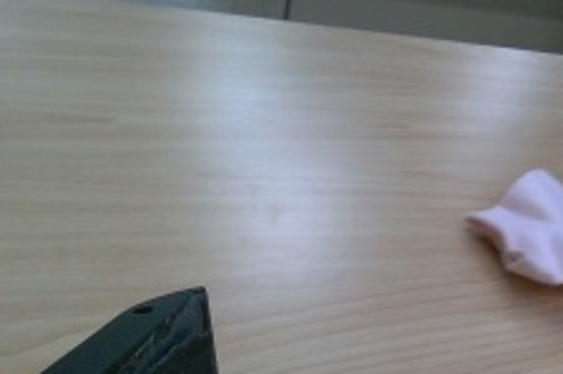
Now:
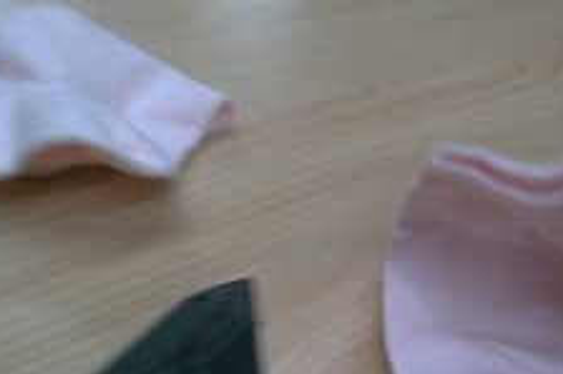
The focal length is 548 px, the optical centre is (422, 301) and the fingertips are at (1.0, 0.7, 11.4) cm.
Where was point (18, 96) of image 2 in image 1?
[550, 233]
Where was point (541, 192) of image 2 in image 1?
out of view
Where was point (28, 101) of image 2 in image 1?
[559, 238]
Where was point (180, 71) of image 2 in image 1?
out of view
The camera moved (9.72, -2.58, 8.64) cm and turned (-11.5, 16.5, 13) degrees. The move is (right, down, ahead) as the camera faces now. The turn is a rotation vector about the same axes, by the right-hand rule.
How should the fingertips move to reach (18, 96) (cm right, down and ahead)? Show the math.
Match in image 1: (550, 233)
Lens distortion: small
With the camera's turn undone = (550, 233) rotated by (11.5, -16.5, -13) degrees = (361, 110)
Parallax in x = 361 - 18 = 343 px
Pixels from centre = 361 - 422 = -61 px
Depth = (focal length × move right - pixels from centre × move ahead) / parallax = (548 × 9.72 - (-61) × 8.64) / 343 = (5326.56 - (-527.04)) / 343 = 5853.6 / 343 = 17.1 cm
Right of the camera ≈ -12.8 cm
Down from the camera ≈ -6.5 cm
Offset = (right, down, depth) - fingertips = (-12.8, -6.5, 17.1) - (1.0, 0.7, 11.4) = (-13.8, -7.2, 5.7) cm
Between the fingers? no
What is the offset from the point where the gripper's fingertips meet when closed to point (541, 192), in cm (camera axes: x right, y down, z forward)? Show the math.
Match in image 1: out of view, so can't triangulate
Depth by eye ≈ 14.9 cm
Right of the camera = (x - centre x) × depth / focal length = (541 - 422) × 14.9 / 548 = 3.2 cm
Down from the camera = (y - centre y) × depth / focal length = (192 - 301) × 14.9 / 548 = -3.0 cm
Offset = (right, down, depth) - fingertips = (3.2, -3.0, 14.9) - (1.0, 0.7, 11.4) = (2.2, -3.7, 3.5) cm
Between the fingers? no
